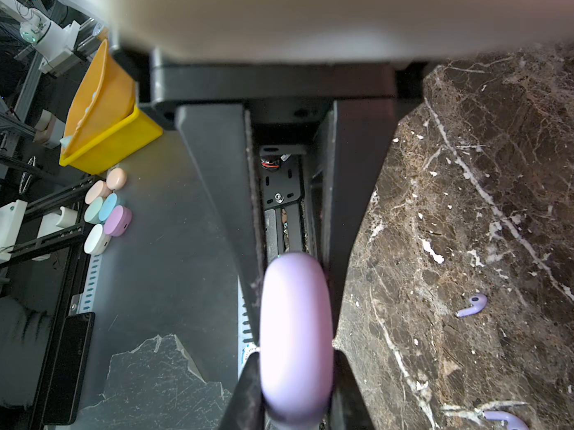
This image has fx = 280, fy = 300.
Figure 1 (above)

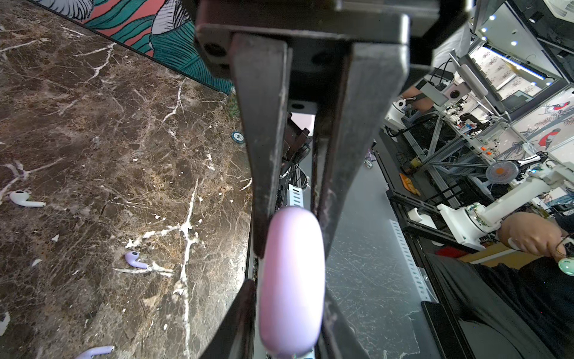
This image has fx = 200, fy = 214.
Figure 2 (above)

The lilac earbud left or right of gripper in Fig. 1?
Right

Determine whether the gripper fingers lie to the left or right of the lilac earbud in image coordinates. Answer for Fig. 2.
Right

